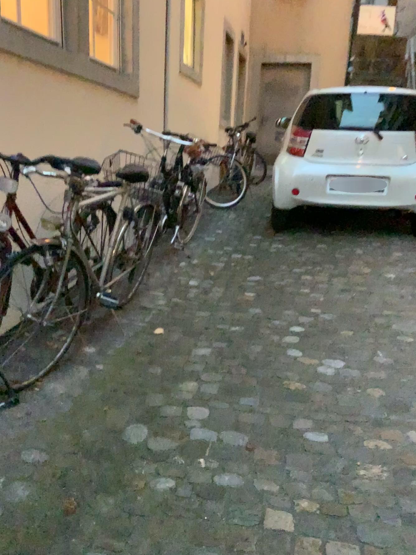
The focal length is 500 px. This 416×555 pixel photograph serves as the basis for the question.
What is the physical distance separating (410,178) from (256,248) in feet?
5.24

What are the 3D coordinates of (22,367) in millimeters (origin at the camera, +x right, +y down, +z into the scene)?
(-885, 430, 2366)

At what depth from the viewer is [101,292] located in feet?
8.36

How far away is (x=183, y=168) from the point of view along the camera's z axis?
439 cm

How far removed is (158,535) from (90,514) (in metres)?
0.24

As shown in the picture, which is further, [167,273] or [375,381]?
[167,273]

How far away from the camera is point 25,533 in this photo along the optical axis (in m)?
1.50

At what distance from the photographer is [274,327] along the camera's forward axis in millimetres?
2919

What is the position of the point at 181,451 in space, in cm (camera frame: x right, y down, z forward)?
(-10, 65, 185)

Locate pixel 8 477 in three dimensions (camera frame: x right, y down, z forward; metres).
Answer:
(-0.69, 0.69, 1.71)

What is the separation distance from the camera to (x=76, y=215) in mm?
2678

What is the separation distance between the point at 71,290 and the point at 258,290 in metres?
1.47

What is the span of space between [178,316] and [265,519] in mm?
1656

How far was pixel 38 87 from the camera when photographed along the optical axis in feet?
8.59

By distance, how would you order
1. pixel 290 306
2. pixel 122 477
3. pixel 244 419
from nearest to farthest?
pixel 122 477, pixel 244 419, pixel 290 306

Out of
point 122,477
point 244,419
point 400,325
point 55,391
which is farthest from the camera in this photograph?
point 400,325

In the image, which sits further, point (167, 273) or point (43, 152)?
point (167, 273)

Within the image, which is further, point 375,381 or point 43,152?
point 43,152

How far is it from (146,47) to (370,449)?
12.2 ft

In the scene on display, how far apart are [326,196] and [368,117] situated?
0.85m

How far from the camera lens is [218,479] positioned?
1706 millimetres

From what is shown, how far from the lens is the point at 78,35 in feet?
10.3

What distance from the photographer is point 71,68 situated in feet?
9.68
